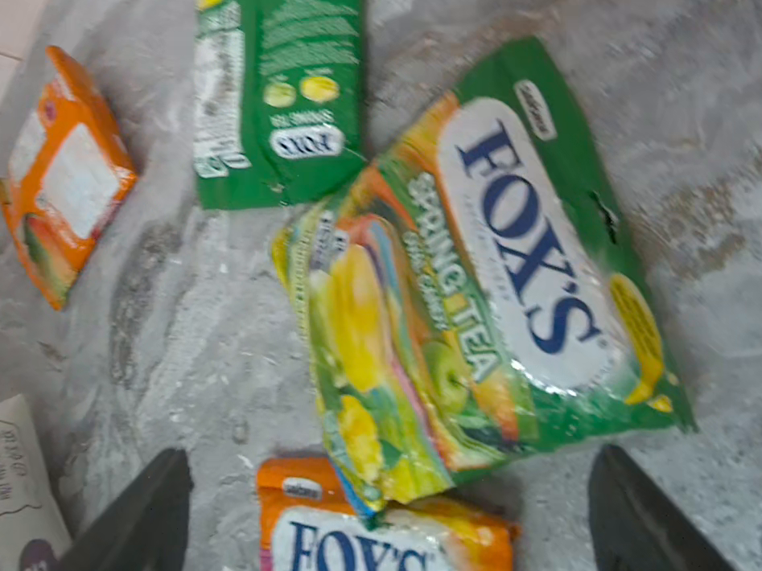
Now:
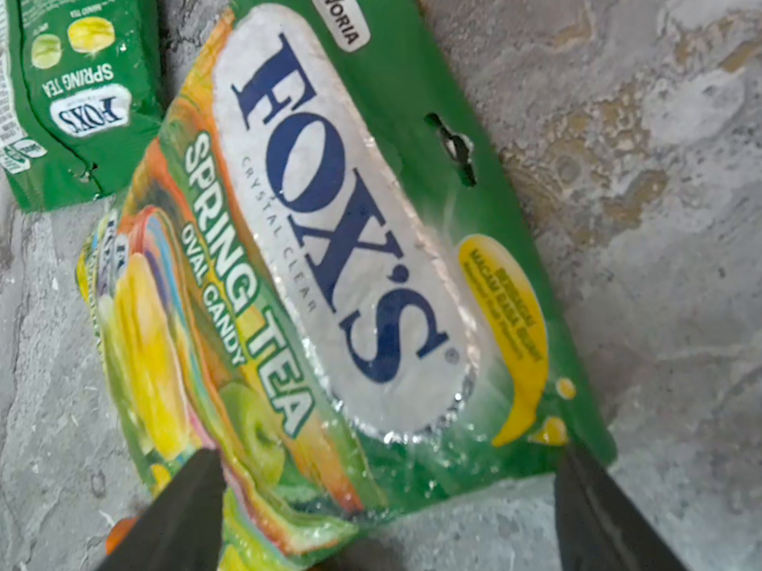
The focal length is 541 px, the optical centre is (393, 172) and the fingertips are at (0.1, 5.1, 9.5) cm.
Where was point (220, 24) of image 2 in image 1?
[444, 101]
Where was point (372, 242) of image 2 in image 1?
[554, 265]
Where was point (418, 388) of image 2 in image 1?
[577, 360]
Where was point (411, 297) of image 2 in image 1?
[577, 303]
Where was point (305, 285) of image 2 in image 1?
[502, 284]
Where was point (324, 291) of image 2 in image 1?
[516, 290]
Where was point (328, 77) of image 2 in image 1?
[530, 154]
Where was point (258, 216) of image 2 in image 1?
[471, 235]
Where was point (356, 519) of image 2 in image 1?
[506, 450]
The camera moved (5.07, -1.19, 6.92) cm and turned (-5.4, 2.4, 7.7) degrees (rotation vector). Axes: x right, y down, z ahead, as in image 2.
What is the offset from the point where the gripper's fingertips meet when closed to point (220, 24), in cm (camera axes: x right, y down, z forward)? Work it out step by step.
Same point in image 1: (444, 101)
Lens distortion: small
With the camera's turn undone = (444, 101) rotated by (5.4, -2.4, -7.7) degrees = (408, 44)
Disparity in x = 408 − 220 = 188 px
Pixels from centre = 408 − 393 = 15 px
Depth = (focal length × move right − pixels from centre × move ahead) ÷ disparity = (541 × 5.07 − 15 × 6.92) ÷ 188 = (2742.87 − 103.8) ÷ 188 = 2639.07 ÷ 188 = 14.0 cm
Right of the camera ≈ -4.5 cm
Down from the camera ≈ -3.6 cm
From the fingertips = (right, down, depth) − fingertips = (-4.5, -3.6, 14.0) − (0.1, 5.1, 9.5) = (-4.6, -8.7, 4.5) cm
Would the fingertips close on that exact spot? no
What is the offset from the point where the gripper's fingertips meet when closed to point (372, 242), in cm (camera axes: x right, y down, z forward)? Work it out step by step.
Same point in image 1: (554, 265)
Lens distortion: small
With the camera's turn undone = (554, 265) rotated by (5.4, -2.4, -7.7) degrees = (536, 192)
Disparity in x = 536 − 372 = 164 px
Pixels from centre = 536 − 393 = 143 px
Depth = (focal length × move right − pixels from centre × move ahead) ÷ disparity = (541 × 5.07 − 143 × 6.92) ÷ 164 = (2742.87 − 989.56) ÷ 164 = 1753.31 ÷ 164 = 10.7 cm
Right of the camera = (x − centre x) × depth ÷ focal length = (372 − 393) × 10.7 ÷ 541 = -0.4 cm
Down from the camera = (y − centre y) × depth ÷ focal length = (242 − 172) × 10.7 ÷ 541 = 1.4 cm
From the fingertips = (right, down, depth) − fingertips = (-0.4, 1.4, 10.7) − (0.1, 5.1, 9.5) = (-0.5, -3.7, 1.2) cm
Would the fingertips close on that exact spot? no
